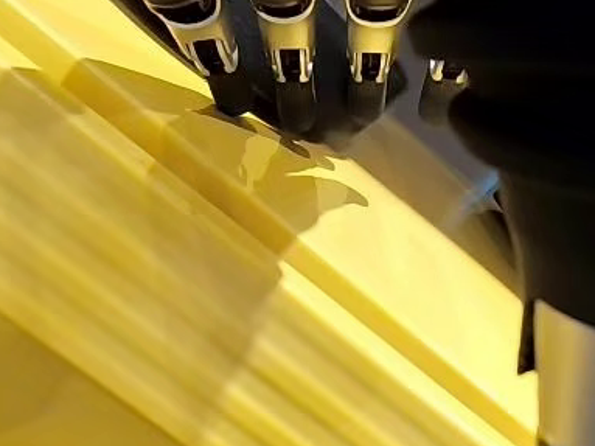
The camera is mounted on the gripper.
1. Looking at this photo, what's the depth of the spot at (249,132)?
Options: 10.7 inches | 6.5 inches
6.5 inches
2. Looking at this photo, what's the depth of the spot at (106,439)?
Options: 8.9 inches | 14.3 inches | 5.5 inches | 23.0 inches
5.5 inches
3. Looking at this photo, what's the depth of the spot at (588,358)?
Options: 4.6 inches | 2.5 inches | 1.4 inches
2.5 inches
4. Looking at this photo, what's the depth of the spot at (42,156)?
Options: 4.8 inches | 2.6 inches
4.8 inches
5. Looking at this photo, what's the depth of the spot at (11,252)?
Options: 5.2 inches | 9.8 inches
5.2 inches
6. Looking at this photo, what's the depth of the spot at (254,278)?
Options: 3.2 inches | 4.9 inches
4.9 inches
